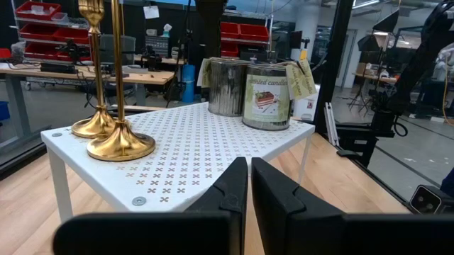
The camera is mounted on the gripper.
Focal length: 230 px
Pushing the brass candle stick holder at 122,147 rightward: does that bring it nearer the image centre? yes
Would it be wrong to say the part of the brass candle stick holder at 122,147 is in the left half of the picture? no
